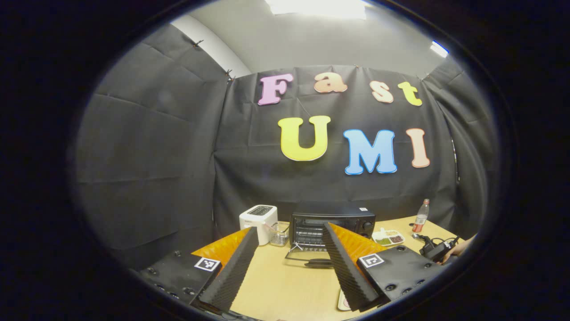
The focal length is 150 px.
Q1. Say the depth of the spot at column 301, row 62. Use centimetres. Round it. Digits only.
A1. 199

Q2. Distance of the spot at column 212, row 252 relative to the spot at column 223, row 164? Use centimetres. Round it. Digits only.
A2. 103

Q3. Could you work out the distance between the spot at column 249, row 113 and the spot at column 274, row 267? Use centimetres. Round it. Digits only.
A3. 115

